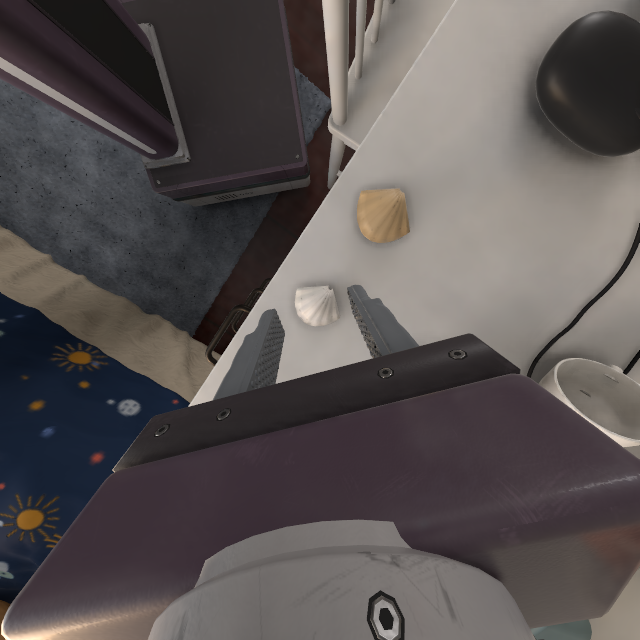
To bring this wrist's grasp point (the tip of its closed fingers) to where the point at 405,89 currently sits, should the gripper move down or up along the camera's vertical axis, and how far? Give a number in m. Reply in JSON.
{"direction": "up", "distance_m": 0.172}

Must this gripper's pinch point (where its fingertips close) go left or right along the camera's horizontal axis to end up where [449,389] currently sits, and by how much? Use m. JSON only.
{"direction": "right", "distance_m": 0.035}

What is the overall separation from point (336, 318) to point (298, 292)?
4.5cm

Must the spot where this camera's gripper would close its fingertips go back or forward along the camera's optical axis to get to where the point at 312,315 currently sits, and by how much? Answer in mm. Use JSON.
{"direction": "forward", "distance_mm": 37}

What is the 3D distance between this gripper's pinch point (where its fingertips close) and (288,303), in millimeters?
53

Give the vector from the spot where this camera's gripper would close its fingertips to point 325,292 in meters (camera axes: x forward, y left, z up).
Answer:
(0.032, -0.009, 0.019)

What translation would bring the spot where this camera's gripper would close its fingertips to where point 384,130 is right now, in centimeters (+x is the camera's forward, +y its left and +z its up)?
(0.3, -5.6, 14.7)

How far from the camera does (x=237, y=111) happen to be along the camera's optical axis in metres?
0.586

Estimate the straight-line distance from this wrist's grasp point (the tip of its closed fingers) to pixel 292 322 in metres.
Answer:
0.056

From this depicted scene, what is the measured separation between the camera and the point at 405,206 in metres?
0.201

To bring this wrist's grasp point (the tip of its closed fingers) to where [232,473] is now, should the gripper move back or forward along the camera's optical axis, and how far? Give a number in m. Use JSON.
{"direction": "back", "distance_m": 0.134}

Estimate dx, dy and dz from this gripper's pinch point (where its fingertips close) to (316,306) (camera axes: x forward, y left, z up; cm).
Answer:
(3.2, -0.1, 0.6)

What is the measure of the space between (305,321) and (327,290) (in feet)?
0.125

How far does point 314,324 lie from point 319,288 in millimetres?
36

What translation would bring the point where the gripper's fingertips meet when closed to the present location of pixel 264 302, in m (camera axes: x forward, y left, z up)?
(0.044, 0.051, 0.010)

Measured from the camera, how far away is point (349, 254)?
0.711 feet

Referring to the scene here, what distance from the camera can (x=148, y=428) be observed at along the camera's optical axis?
0.076m

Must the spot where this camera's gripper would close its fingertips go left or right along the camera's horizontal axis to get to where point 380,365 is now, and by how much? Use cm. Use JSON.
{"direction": "right", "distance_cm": 2.3}

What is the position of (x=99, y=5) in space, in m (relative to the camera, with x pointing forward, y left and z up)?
(0.399, 0.377, 0.538)

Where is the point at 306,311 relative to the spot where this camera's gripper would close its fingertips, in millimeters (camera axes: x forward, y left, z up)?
(38, 9, 1)
